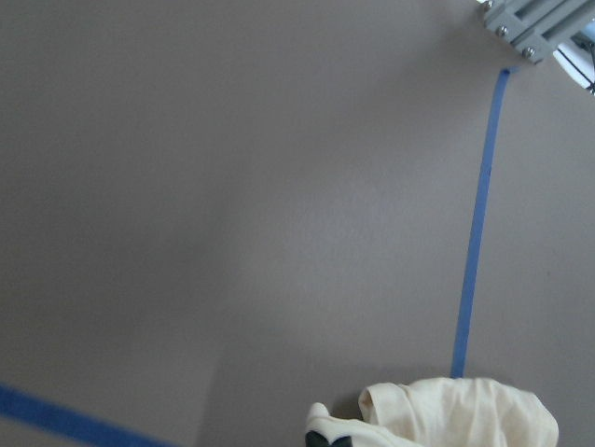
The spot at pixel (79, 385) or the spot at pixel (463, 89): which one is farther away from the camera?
the spot at pixel (463, 89)
